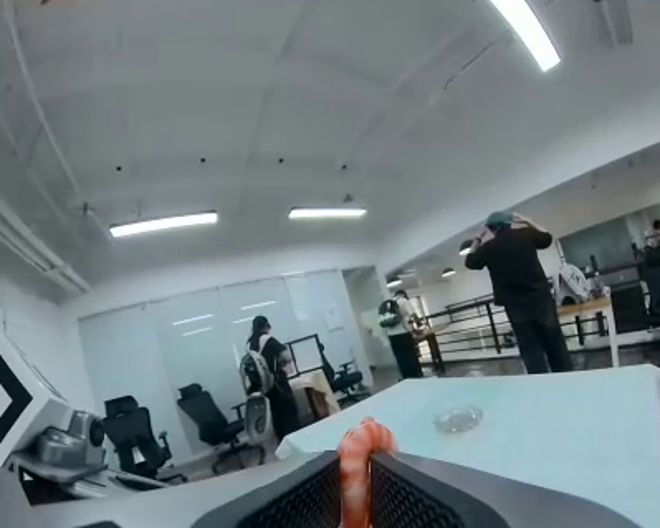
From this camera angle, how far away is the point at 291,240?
14.142ft

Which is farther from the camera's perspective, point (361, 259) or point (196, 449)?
point (361, 259)

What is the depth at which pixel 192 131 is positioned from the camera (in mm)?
2588

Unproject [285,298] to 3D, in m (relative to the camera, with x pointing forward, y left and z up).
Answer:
(3.909, 0.705, -0.529)

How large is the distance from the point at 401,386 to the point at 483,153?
334.4 centimetres

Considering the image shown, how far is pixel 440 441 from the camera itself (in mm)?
529

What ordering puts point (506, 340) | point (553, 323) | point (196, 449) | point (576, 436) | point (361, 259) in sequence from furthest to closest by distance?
1. point (361, 259)
2. point (506, 340)
3. point (196, 449)
4. point (553, 323)
5. point (576, 436)

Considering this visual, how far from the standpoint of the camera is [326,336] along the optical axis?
389.6cm

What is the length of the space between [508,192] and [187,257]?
14.798ft

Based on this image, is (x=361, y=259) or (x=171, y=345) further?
(x=361, y=259)

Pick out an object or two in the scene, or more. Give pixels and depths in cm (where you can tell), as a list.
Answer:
- orange-pink shrimp (361, 487)
- plate (457, 421): 59.0 cm

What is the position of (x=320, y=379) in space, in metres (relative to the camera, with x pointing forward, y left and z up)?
(2.827, 0.146, -1.395)

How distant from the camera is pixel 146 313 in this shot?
10.115 ft

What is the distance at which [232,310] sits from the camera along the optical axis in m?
3.569

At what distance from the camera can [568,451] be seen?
27.4 cm

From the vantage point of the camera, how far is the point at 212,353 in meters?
3.234

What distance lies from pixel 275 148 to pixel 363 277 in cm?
278.4

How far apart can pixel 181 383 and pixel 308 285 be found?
2.390 metres
